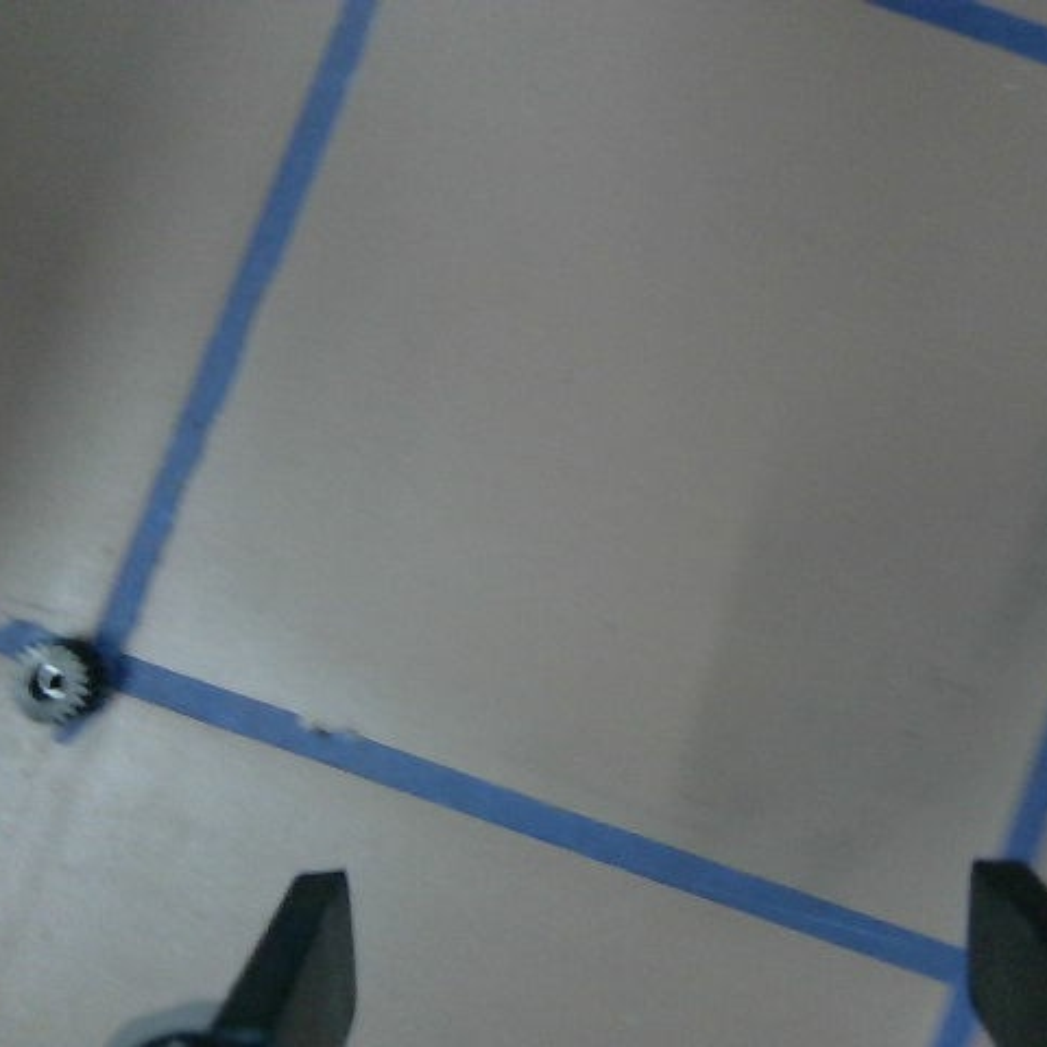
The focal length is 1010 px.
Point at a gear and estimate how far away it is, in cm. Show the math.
Pixel: (57, 686)
Edge pixels: (14, 681), (101, 681)
Size in the image = 101 - 14 = 87 px
Actual size: about 2.3 cm
Distance from the camera = focal length * actual size / size in the image = 1010 * 2.3 / 87 = 26.7 cm
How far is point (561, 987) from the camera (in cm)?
26.8
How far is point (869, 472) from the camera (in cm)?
26.7
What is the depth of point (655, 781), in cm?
26.7
